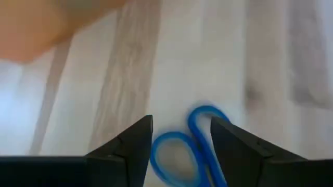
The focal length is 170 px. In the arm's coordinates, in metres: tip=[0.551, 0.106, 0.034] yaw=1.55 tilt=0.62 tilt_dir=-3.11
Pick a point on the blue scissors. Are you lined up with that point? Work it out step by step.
Blue scissors: at (187, 142)
Spot straight below the gripper: (180, 127)
Error right in the picture ~ 0.006 m
Error up in the picture ~ -0.014 m
Picture right, in the arm's axes = (cos(yaw), sin(yaw)) = (cos(1.55), sin(1.55)) = (0.021, 1.000)
Picture up, in the arm's axes = (-sin(yaw), cos(yaw)) = (-1.000, 0.021)
Move = error right * picture right + error up * picture up = 0.006 * (0.021, 1.000) + (-0.014) * (-1.000, 0.021) = (0.014, 0.006) m
New position = tip + move = (0.551, 0.106) + (0.014, 0.006) = (0.565, 0.112) m
Distance to move = sqrt(0.014**2 + 0.006**2) = 0.015 m
Lined up (within 0.02 m)? 0.015 < 0.02, so yes
